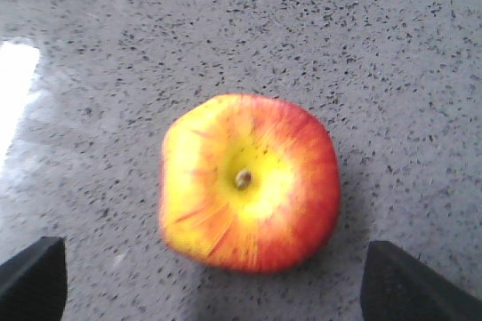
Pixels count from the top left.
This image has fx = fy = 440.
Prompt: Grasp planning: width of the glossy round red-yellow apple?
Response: 6.2 cm

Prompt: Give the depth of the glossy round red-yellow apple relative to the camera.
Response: 15.1 cm

